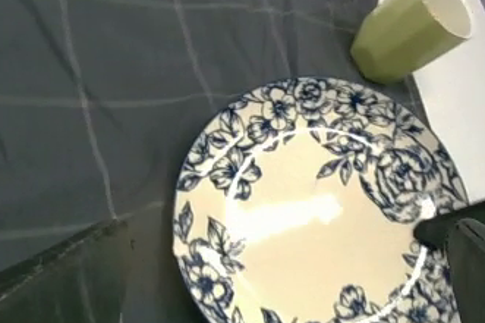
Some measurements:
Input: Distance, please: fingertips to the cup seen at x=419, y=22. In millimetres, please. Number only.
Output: 428
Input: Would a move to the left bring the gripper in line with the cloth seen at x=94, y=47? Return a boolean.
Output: true
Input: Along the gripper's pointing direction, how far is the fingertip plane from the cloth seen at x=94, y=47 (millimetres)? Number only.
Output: 238
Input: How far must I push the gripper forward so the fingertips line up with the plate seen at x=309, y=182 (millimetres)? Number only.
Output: 190
